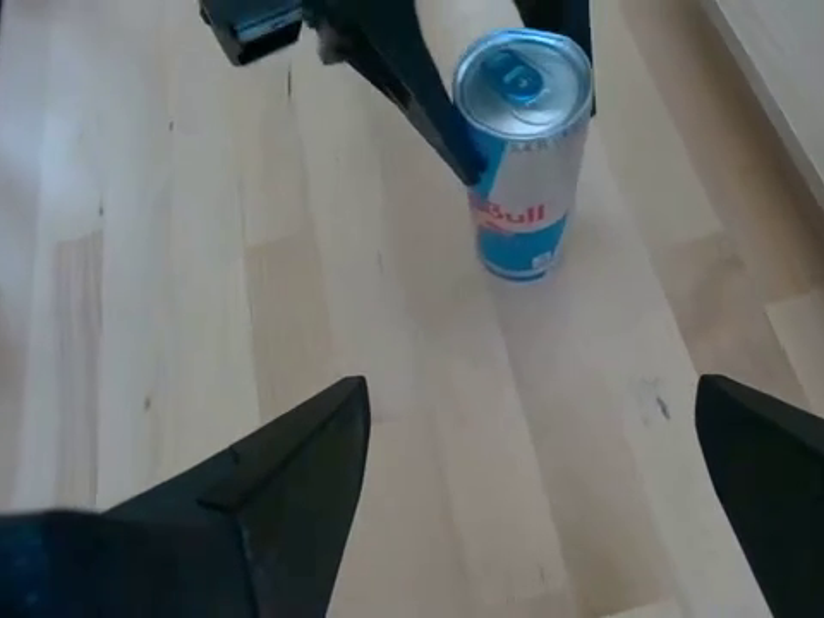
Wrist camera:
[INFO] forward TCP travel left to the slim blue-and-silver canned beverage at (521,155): 11.4 centimetres
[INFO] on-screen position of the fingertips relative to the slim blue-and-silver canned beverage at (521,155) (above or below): below
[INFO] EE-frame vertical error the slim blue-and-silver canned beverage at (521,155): up 3.8 centimetres
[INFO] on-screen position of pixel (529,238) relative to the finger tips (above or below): above
